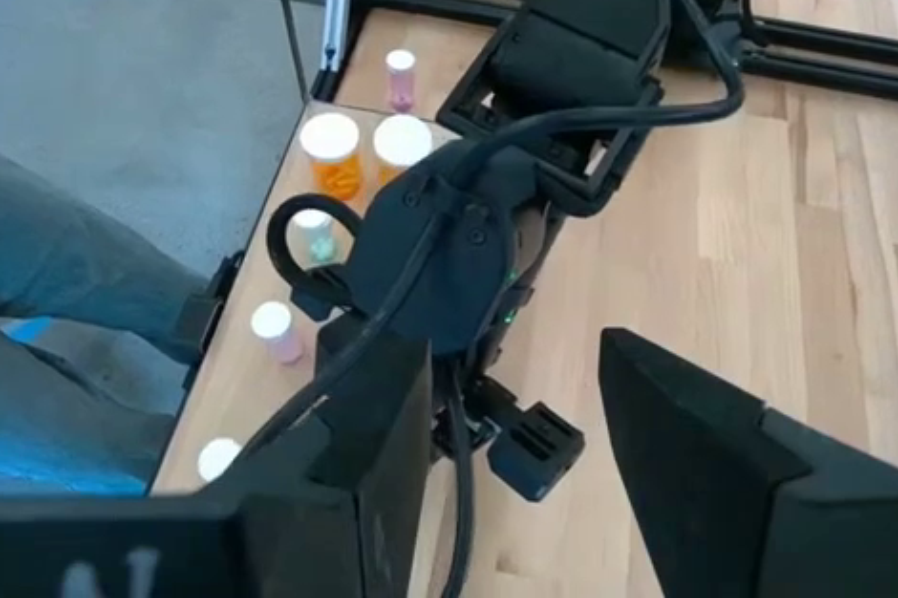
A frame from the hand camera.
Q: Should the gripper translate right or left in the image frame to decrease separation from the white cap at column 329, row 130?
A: Left.
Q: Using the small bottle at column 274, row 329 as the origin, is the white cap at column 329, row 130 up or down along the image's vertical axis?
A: Up.
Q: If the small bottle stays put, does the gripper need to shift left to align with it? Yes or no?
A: Yes.
